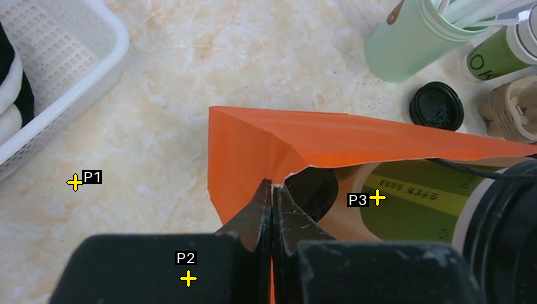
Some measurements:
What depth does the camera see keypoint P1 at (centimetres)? Roughly 37.4 centimeters.
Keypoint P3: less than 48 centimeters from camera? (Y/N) Y.
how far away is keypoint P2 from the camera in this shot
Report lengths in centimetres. Roughly 3.0 centimeters.
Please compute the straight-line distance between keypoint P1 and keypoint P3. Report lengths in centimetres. Roughly 39.1 centimeters.
